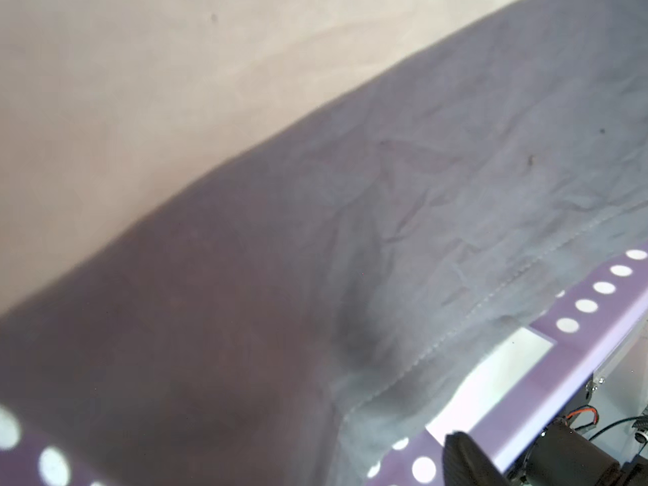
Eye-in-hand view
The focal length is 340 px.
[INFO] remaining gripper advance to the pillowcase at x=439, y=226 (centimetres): 2
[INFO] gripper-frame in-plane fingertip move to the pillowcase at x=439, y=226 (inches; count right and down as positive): [1, -2]
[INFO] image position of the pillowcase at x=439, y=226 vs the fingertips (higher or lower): higher
